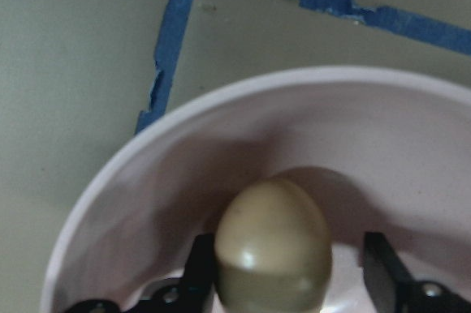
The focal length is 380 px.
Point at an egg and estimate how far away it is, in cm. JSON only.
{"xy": [274, 255], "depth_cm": 11.9}
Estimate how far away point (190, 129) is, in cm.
14.9
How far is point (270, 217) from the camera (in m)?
0.124
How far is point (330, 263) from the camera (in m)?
0.126
